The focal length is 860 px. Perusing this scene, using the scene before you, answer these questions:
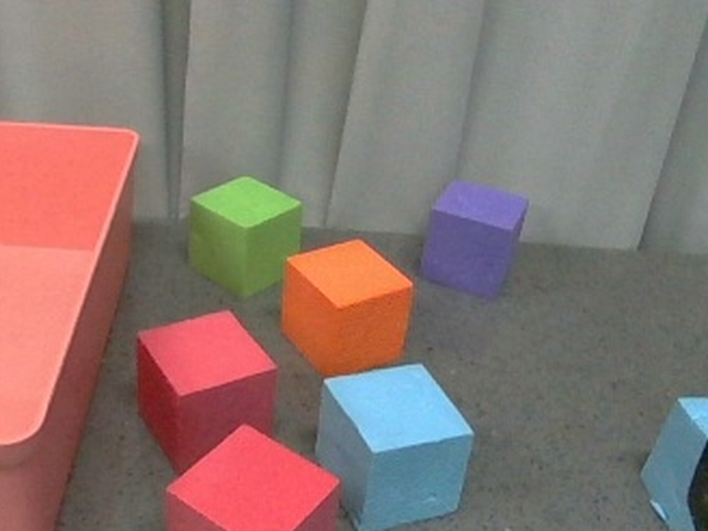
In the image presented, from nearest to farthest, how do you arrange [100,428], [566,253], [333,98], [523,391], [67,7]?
[100,428]
[523,391]
[67,7]
[333,98]
[566,253]

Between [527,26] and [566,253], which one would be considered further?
[566,253]

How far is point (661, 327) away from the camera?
26.33 inches

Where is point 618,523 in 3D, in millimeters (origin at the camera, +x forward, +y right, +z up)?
(483, 143, -141)

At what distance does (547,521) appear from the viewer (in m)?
0.477

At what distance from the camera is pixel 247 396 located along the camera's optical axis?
0.462 metres

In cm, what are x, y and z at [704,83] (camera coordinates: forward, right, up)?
(71.4, 27.0, 14.1)

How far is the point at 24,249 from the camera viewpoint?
0.646m

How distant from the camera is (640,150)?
2.355 feet

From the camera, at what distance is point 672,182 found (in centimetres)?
75.7

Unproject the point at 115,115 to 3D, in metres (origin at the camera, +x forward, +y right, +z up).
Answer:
(0.670, -0.189, 0.119)

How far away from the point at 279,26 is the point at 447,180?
0.186 metres

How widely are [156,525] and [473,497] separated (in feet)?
0.576

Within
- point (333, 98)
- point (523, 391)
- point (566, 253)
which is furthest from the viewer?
point (566, 253)

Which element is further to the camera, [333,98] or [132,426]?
[333,98]

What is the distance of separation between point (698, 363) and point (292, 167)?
0.339 m

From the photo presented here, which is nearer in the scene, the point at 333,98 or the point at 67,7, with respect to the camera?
the point at 67,7

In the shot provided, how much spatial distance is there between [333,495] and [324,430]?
0.251ft

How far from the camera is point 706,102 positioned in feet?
2.361

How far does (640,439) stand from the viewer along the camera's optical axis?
1.803 feet

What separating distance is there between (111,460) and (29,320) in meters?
0.152

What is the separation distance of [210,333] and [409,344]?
0.173 metres

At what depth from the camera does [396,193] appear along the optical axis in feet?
2.365
